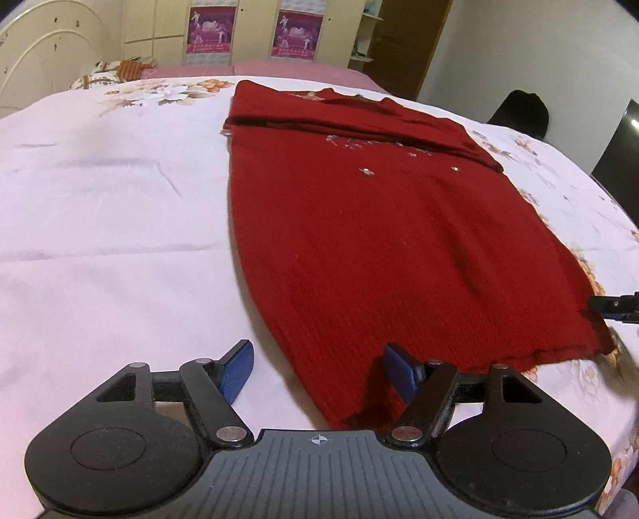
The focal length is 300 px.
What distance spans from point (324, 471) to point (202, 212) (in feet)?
0.576

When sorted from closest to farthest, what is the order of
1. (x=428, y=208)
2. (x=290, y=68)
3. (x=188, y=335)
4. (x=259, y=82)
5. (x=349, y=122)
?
(x=188, y=335), (x=428, y=208), (x=349, y=122), (x=259, y=82), (x=290, y=68)

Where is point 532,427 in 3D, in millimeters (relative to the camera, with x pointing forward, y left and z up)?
(57, -55, -39)

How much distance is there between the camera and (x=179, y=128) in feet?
0.891

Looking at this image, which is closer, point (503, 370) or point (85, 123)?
point (503, 370)

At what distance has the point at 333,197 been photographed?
22.2 cm

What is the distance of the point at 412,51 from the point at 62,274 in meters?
3.961

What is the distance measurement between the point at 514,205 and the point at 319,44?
2.768 m

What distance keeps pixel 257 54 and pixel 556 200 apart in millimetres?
2680

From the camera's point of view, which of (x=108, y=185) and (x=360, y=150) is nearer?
(x=108, y=185)

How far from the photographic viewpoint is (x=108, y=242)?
0.153 m

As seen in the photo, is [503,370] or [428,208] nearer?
[503,370]

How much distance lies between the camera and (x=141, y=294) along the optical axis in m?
0.137

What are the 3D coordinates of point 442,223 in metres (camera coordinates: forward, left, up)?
(0.232, -0.100, 0.044)

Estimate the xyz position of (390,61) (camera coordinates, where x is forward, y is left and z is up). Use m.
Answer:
(2.831, -0.823, 2.538)

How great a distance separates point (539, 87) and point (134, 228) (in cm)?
309.6

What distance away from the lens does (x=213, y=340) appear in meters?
0.132

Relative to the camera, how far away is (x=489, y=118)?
2.439m

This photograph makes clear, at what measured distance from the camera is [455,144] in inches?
15.25

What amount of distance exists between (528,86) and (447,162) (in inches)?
111.29

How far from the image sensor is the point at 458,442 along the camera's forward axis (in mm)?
58

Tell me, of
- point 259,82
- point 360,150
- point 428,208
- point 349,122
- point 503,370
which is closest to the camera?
point 503,370

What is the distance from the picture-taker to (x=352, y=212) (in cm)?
21.3
